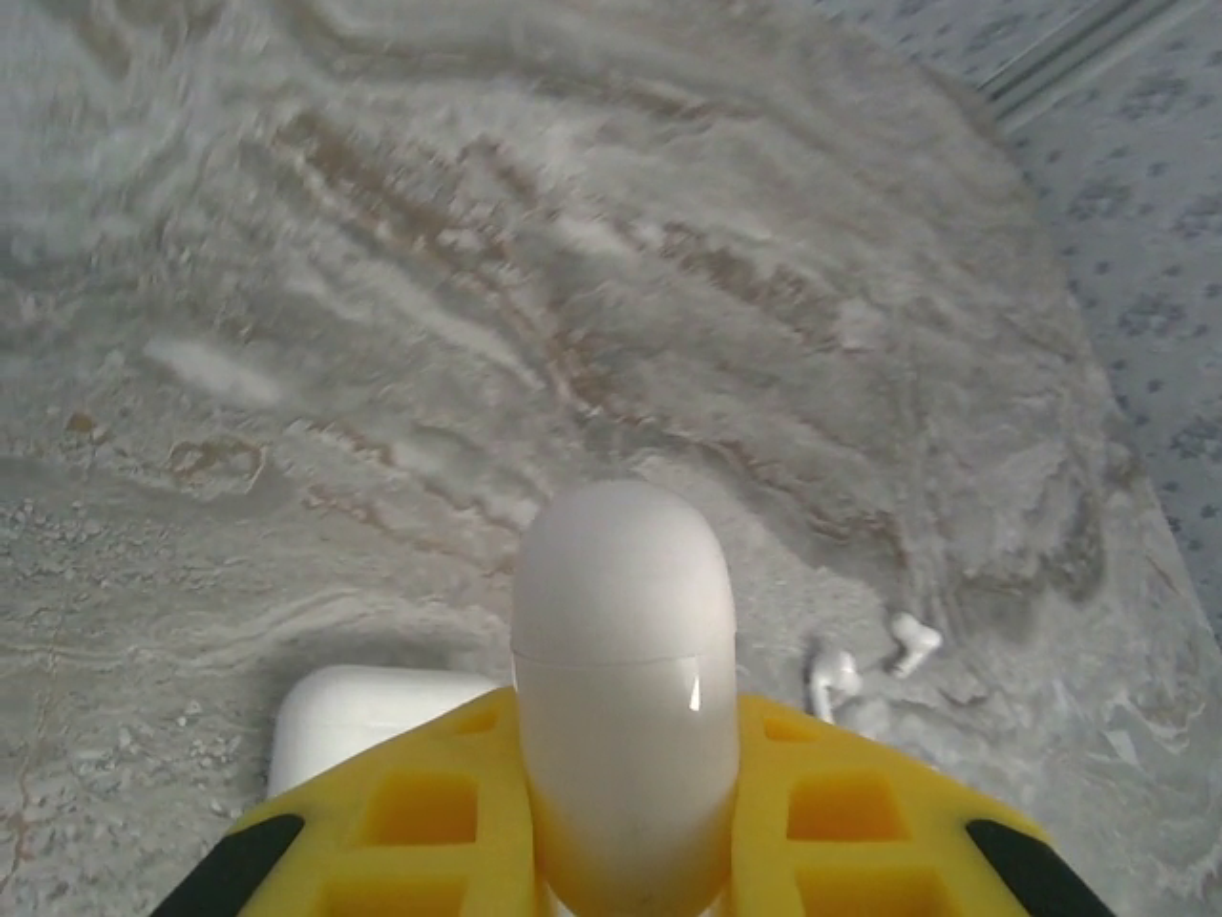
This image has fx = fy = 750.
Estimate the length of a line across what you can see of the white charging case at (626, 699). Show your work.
Actual size ~ 1.9 cm
Opposite edges: (520, 703), (735, 695)
Apparent size = sqrt((735 - 520)**2 + (703 - 695)**2) = 215 px
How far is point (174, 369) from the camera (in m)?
0.19
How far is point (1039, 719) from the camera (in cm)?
39.3
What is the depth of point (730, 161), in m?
0.38
